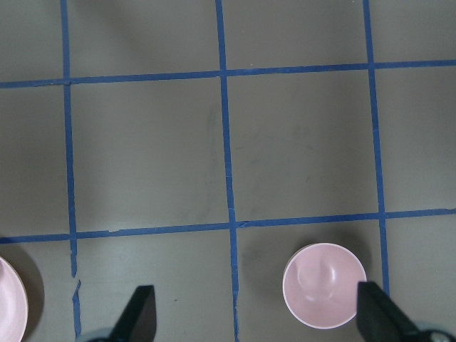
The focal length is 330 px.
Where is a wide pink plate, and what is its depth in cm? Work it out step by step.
Location: (323, 273)
Endpoints: (310, 325), (334, 244)
Size in the image = √((334 - 310)² + (325 - 244)²) = 84 px
Actual size ≈ 11.9 cm
Distance = focal length · actual size / size in the image = 330 · 11.9 / 84 = 46.8 cm
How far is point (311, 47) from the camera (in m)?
0.518
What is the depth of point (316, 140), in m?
0.516
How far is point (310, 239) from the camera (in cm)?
51.5
